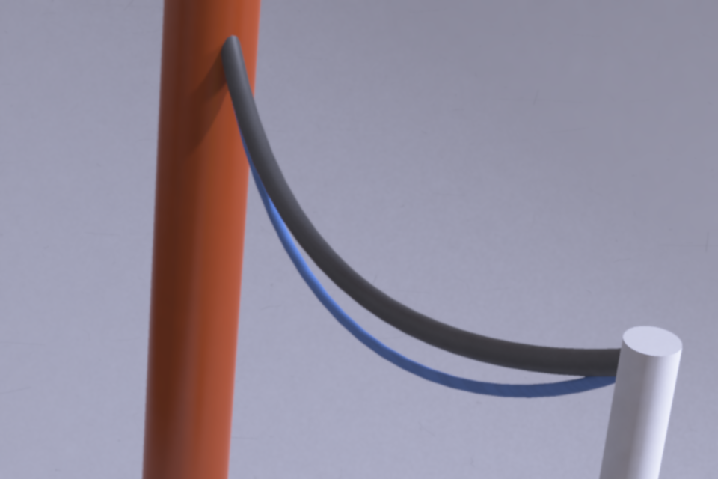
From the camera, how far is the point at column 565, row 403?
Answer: approximately 0.881 metres
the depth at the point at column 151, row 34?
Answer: approximately 1.217 metres
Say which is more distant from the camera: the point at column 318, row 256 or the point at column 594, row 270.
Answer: the point at column 594, row 270
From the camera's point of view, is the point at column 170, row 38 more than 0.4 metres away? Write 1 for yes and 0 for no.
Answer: 1
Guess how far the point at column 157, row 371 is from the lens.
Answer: approximately 0.642 metres
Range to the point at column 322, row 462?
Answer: approximately 0.824 metres
